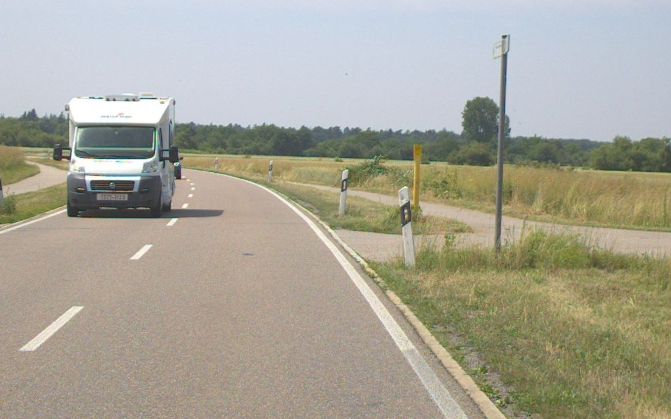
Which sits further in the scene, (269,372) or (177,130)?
(177,130)

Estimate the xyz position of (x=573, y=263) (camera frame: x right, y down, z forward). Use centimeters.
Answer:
(306, 69, 2568)

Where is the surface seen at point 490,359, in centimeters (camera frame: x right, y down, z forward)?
(116, 111, 1497)

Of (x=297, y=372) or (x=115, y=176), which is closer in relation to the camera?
(x=297, y=372)

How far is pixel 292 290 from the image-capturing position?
68.7ft

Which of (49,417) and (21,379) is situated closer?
(49,417)

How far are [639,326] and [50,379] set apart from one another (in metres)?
6.70

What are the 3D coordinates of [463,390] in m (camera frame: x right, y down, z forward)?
(0.81, 1.13, 12.60)

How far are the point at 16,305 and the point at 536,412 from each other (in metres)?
7.97

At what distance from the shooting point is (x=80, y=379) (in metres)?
13.0

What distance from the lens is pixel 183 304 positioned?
18966mm

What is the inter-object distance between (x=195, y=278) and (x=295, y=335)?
680cm

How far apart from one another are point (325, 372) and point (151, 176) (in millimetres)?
30731

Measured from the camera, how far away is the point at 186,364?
14058 millimetres

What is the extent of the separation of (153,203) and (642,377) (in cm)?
3104

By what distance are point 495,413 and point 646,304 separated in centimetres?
894

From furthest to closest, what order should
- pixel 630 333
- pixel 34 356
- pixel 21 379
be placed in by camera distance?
pixel 630 333
pixel 34 356
pixel 21 379

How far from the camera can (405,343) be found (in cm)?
1546

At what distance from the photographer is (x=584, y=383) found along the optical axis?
1310 centimetres

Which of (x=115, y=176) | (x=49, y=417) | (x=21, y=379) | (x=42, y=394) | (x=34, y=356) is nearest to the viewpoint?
(x=49, y=417)

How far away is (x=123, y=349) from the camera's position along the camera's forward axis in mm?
14986

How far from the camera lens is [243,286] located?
21.4 m

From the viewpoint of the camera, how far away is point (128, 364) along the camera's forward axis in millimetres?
13951
